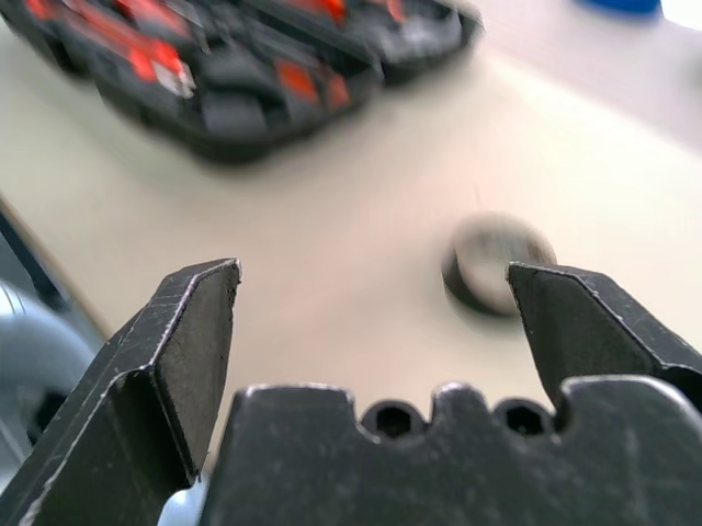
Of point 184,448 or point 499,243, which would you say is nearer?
point 184,448

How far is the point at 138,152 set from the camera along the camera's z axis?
0.22 metres

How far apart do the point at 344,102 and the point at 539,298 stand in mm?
199

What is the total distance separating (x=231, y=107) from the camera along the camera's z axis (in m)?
0.23

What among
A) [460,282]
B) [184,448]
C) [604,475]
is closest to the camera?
[604,475]

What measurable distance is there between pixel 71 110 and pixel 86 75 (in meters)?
0.03

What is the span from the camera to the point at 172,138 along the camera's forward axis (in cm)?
22.7

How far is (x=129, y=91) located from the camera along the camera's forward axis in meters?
0.22

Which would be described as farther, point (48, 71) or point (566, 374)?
point (48, 71)

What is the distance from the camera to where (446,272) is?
198 mm

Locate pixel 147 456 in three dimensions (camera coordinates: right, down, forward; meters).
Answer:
(-0.028, 0.028, 0.061)

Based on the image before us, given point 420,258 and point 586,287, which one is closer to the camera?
point 586,287

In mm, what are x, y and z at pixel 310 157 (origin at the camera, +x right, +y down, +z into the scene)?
(-19, -57, 239)

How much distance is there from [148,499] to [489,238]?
17.7cm

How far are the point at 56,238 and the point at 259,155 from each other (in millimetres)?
101

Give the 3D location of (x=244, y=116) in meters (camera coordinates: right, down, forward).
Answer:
(-0.053, -0.075, 0.227)

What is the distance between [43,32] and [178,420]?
0.28 meters

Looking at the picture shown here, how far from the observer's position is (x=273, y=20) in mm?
302

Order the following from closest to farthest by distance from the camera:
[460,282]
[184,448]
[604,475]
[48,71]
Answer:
[604,475], [184,448], [460,282], [48,71]

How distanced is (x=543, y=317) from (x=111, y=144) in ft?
0.73

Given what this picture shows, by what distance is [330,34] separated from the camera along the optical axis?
29.0 centimetres

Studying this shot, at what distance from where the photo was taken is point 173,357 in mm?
63

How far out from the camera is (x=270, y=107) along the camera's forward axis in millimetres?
236
